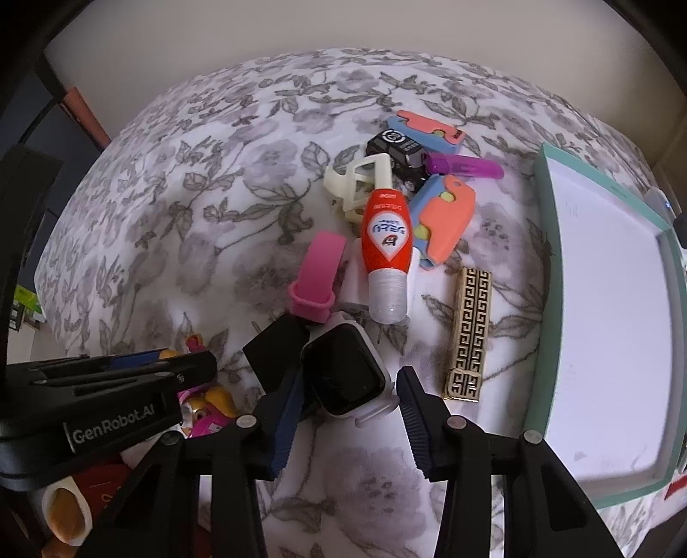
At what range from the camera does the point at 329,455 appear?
0.457 feet

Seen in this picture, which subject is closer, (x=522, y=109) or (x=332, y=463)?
(x=332, y=463)

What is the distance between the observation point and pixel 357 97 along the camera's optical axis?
254mm

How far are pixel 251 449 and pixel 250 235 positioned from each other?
0.17 m

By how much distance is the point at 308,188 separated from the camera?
0.683 ft

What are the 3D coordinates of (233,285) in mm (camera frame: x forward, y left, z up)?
(186, 86, 13)

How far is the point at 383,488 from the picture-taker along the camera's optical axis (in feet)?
0.42

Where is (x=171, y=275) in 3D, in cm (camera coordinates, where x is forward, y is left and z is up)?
(19.9, 15.8, 2.4)

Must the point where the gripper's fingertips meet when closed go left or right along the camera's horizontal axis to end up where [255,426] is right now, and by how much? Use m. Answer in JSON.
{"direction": "left", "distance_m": 0.029}

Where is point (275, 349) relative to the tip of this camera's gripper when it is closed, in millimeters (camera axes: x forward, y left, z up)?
(9, 41, 11)

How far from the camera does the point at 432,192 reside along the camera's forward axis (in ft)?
0.54

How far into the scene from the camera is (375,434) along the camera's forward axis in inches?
5.56

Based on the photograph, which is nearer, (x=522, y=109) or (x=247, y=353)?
(x=247, y=353)

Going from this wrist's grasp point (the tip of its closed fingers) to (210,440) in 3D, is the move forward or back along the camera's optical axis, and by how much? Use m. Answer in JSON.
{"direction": "back", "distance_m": 0.061}

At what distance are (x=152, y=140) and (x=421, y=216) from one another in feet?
1.66

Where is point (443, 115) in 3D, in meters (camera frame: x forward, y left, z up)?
(0.227, -0.106, 0.209)

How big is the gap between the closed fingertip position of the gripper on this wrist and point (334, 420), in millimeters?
39

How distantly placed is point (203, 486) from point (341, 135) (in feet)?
1.08

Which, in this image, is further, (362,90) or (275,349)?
(362,90)

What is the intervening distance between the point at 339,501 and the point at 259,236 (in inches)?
7.82

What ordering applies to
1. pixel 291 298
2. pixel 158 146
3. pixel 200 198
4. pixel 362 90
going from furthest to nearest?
1. pixel 158 146
2. pixel 362 90
3. pixel 200 198
4. pixel 291 298

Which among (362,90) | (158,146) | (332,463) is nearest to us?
(332,463)

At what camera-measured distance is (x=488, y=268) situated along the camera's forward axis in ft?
0.54

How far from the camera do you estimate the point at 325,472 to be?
0.14 meters

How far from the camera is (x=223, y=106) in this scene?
30.3 cm

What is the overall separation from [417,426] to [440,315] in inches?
3.63
